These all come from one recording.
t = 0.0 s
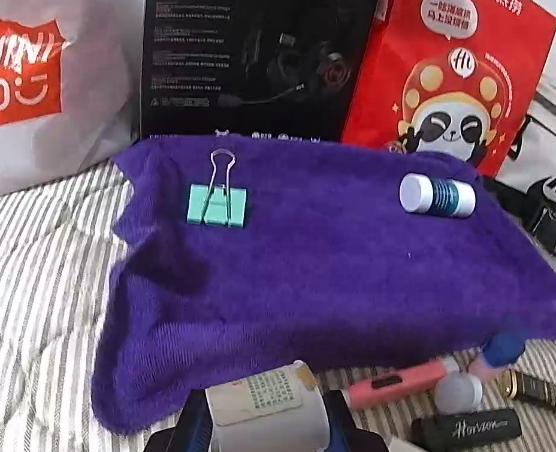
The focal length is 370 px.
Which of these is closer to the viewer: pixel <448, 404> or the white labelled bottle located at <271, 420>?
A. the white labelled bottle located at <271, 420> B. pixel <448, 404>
A.

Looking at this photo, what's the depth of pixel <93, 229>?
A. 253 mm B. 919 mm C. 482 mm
A.

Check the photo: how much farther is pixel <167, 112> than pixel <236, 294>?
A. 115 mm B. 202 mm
A.

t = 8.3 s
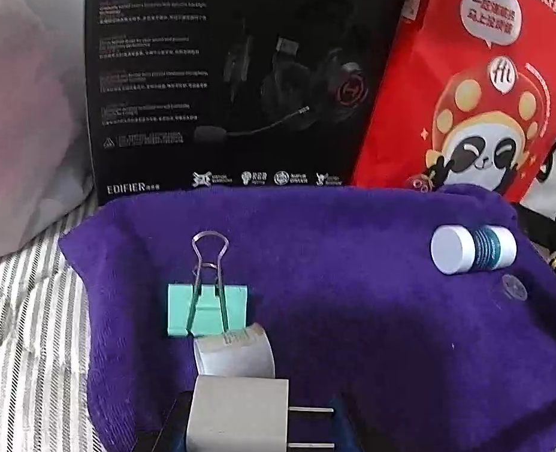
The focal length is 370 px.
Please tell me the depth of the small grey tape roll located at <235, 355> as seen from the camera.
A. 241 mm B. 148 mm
B.

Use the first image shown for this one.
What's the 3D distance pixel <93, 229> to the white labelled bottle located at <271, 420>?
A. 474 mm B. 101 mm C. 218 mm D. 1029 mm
C.

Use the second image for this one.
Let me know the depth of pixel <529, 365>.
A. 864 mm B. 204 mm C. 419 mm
B.

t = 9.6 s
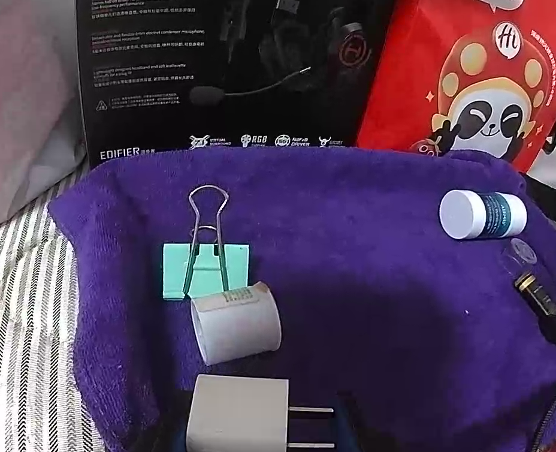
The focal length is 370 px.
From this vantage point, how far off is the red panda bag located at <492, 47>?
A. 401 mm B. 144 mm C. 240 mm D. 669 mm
C.

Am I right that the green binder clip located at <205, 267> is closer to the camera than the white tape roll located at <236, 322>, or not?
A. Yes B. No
B.

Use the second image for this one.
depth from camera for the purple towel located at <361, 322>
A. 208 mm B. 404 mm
A.

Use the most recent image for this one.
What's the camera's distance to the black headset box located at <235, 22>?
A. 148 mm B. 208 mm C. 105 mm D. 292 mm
B.

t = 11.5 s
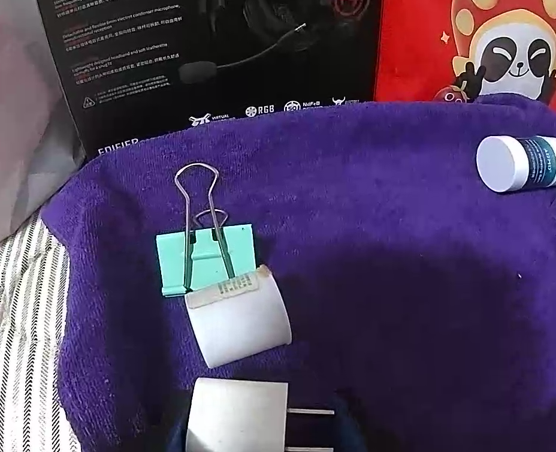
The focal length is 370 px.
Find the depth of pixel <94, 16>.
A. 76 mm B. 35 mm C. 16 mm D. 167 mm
D.

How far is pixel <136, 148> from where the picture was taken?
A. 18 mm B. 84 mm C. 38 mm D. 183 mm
D.

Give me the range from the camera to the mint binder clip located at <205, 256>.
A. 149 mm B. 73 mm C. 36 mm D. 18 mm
A.

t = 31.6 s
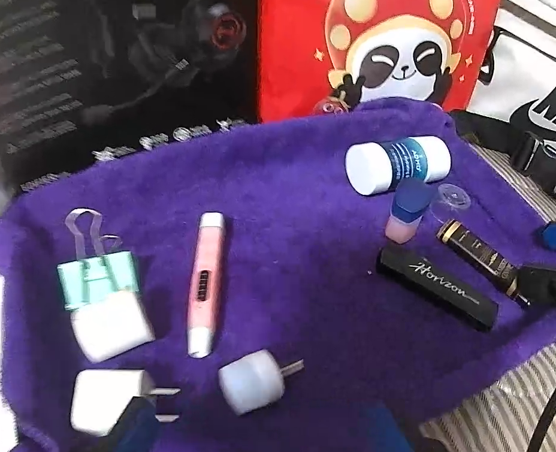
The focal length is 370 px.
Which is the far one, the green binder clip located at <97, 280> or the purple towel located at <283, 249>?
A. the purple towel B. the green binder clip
A.

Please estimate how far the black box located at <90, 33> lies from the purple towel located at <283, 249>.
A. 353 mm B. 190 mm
B.

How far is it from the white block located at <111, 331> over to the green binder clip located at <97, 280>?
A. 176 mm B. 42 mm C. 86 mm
B.

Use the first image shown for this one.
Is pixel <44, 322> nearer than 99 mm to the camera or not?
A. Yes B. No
B.

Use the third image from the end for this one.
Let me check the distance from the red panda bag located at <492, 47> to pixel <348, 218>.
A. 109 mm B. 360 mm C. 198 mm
C.

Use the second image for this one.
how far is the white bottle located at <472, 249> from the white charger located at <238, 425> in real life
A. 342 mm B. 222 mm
B.

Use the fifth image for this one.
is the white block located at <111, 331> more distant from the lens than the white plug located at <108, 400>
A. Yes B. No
A.

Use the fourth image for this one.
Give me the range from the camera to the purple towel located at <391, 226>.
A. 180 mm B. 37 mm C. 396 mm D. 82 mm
A.

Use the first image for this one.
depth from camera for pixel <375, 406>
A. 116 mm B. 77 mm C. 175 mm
C.

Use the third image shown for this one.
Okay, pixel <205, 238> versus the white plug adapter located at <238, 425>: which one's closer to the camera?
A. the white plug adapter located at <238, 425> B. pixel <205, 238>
A.

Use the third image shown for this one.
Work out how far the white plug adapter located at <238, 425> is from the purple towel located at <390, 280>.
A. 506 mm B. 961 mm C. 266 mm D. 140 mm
D.

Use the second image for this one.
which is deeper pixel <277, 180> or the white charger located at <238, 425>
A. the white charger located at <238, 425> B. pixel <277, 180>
B.

